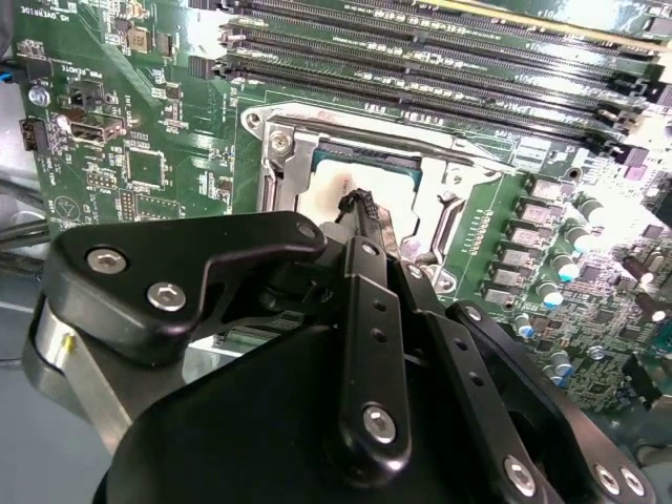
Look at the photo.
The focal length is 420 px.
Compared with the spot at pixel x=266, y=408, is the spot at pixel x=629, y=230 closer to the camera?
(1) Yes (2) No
(2)

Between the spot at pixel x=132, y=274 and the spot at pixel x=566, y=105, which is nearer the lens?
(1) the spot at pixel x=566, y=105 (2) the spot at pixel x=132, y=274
(2)

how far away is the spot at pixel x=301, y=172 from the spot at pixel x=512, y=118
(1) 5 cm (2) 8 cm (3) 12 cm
(2)

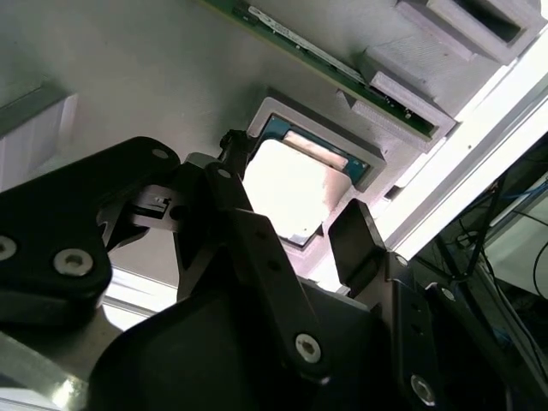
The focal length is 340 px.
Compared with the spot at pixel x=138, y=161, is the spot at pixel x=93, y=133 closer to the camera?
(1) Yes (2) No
(2)

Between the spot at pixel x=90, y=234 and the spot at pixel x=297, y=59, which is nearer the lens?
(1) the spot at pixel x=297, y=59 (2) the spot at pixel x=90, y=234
(2)

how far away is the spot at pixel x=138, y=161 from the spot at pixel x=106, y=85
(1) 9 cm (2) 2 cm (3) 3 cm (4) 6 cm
(4)

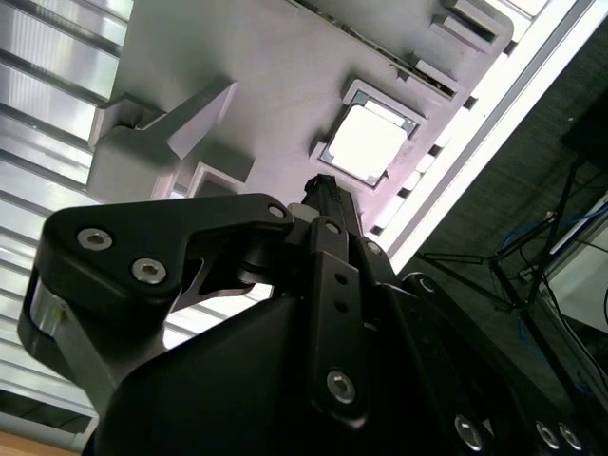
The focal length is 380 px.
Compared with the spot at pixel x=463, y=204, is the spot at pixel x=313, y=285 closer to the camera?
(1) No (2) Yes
(2)

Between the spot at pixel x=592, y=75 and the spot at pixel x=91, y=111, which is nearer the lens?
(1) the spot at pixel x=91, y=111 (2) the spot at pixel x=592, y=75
(1)

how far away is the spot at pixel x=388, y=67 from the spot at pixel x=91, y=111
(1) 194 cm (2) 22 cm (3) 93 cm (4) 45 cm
(2)

